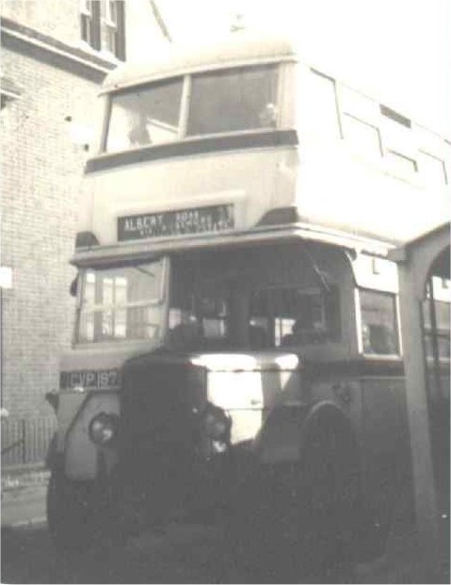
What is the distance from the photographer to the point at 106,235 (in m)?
7.48

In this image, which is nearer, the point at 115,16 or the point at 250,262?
the point at 250,262

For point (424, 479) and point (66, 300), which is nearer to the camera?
point (424, 479)

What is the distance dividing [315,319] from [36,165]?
7433mm

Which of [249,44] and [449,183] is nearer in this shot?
[249,44]

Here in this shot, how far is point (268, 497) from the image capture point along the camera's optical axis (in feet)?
20.9

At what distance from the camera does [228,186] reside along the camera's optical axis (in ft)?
23.1

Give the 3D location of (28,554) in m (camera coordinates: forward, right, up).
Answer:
(7.46, -1.67, -2.22)

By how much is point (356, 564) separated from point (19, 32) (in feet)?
30.7

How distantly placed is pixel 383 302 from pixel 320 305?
71 centimetres

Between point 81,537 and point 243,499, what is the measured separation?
5.94 ft

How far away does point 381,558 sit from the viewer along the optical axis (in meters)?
7.26

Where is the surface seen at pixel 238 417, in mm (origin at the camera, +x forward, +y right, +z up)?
(6336, 95, -904)

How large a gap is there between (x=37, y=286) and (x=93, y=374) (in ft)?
21.1

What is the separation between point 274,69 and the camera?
7176mm

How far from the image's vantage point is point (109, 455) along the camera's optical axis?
6520mm

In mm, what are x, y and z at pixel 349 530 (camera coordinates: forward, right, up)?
(6965, 986, -1889)

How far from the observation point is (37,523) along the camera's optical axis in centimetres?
934

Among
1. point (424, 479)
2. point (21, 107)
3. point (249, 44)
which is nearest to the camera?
point (424, 479)

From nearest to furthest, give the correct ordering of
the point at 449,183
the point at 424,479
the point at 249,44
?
the point at 424,479
the point at 249,44
the point at 449,183

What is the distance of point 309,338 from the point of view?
723 cm

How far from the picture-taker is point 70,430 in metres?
6.91

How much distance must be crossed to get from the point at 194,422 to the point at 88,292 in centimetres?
184
